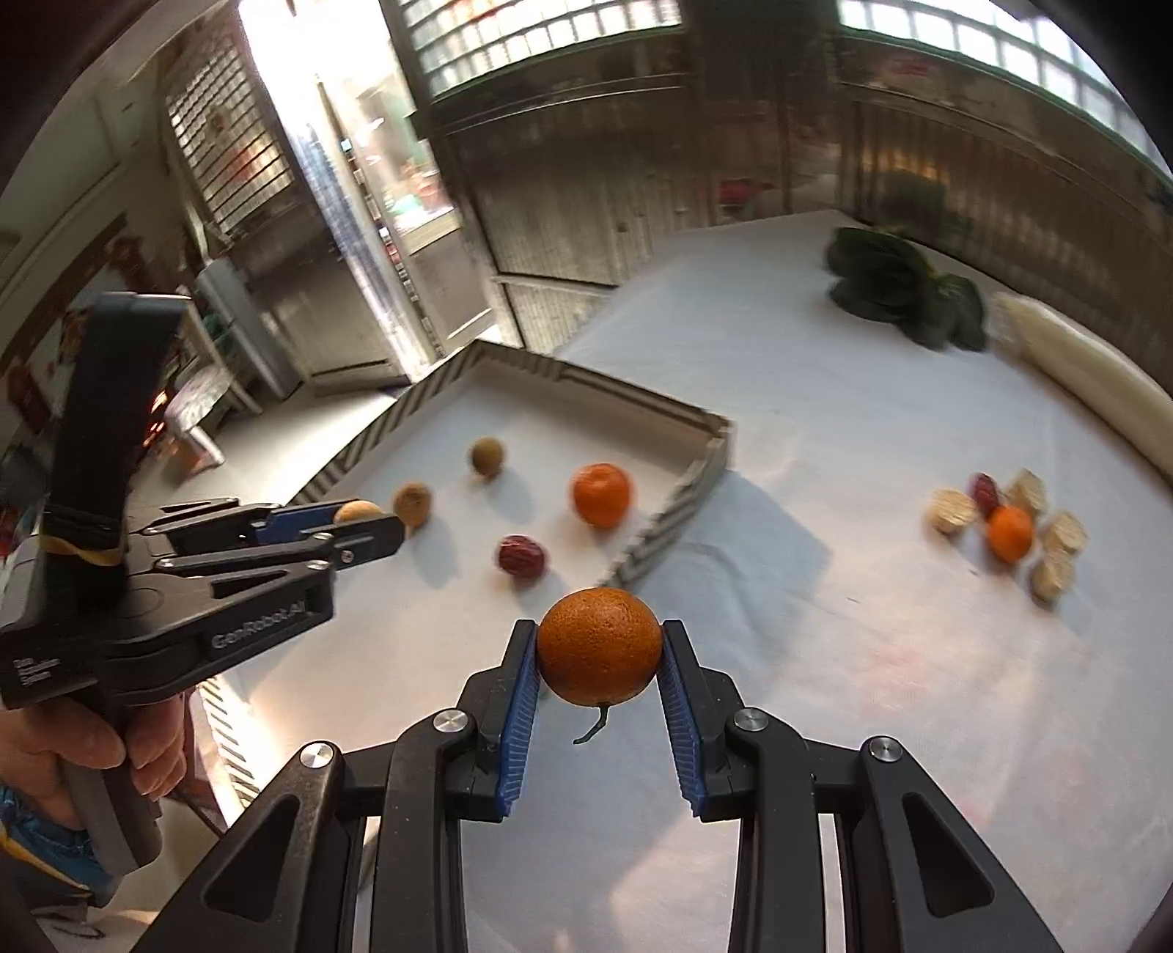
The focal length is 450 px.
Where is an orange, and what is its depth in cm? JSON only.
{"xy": [600, 487], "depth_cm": 23.0}
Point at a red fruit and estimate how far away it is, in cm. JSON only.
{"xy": [519, 554], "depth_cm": 23.0}
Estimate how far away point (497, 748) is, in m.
0.07
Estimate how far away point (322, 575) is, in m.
0.12
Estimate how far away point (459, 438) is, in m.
0.32
